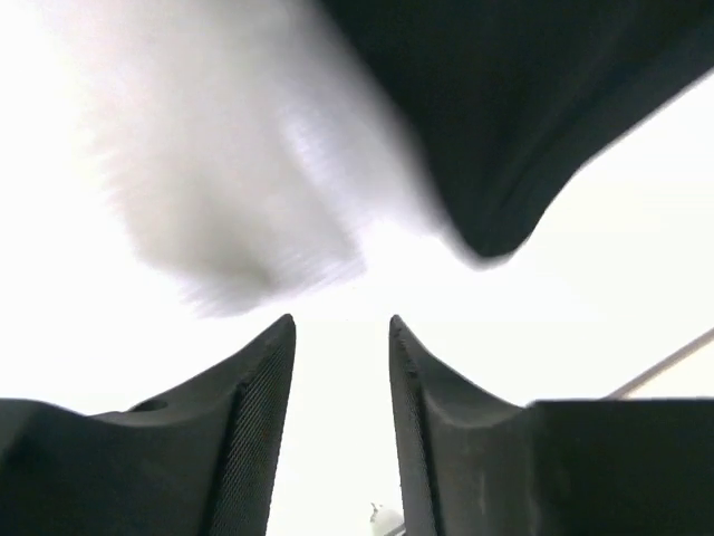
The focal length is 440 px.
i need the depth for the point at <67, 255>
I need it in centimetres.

11.7

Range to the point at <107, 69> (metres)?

0.095

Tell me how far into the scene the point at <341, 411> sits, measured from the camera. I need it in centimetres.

22.4

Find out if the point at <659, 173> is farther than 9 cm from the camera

yep

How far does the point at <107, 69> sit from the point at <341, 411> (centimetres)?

17.9

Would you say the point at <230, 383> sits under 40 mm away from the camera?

nope

